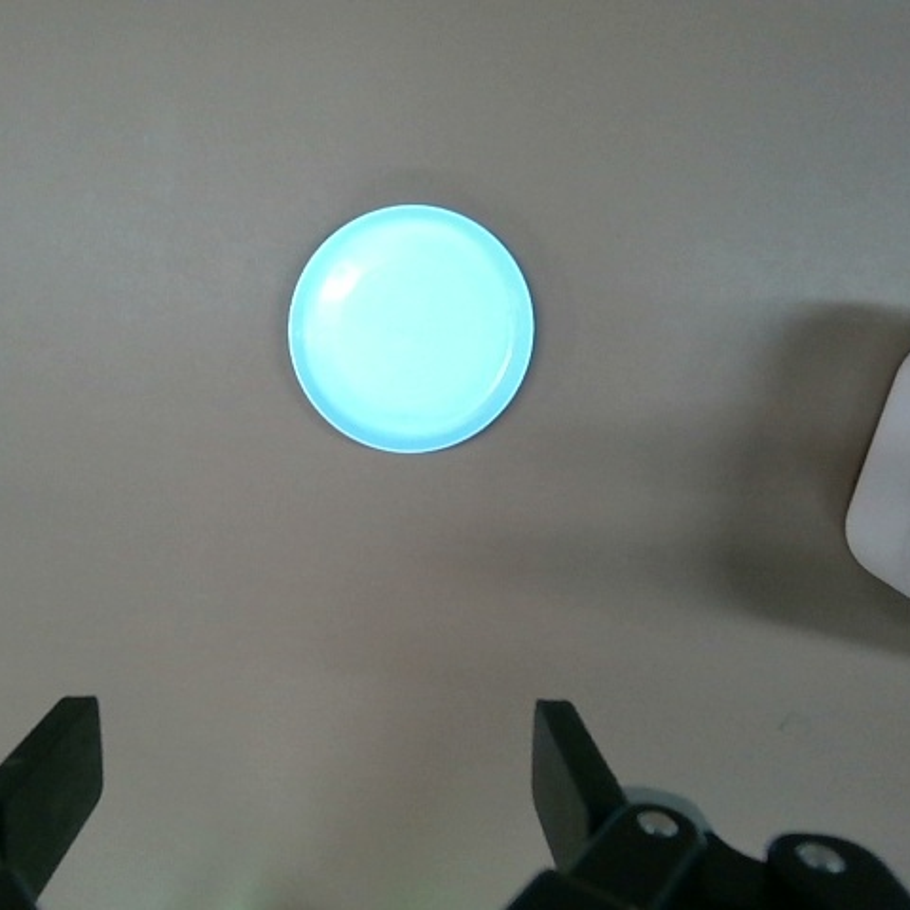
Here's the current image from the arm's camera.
Q: in the tool frame, how should the end effector translate to align with the blue plate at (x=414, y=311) (cm)? Tell me briefly.
Move 4.9 centimeters right and 14.3 centimeters up.
From the tips of the fingers, how far forward along the approach axis is the blue plate (cm)? Tell me briefly.
Something like 41.5 centimeters.
